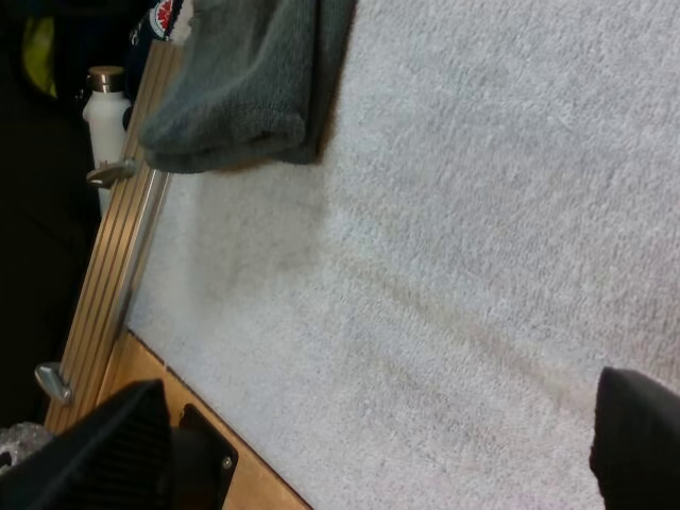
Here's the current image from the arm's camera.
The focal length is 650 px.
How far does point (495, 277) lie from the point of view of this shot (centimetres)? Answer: 31.9 centimetres
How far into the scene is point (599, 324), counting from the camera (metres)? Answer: 0.279 metres
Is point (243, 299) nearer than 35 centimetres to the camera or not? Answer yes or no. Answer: no
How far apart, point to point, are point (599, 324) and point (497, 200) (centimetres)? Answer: 8.0 centimetres
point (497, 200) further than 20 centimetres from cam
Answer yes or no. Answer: yes
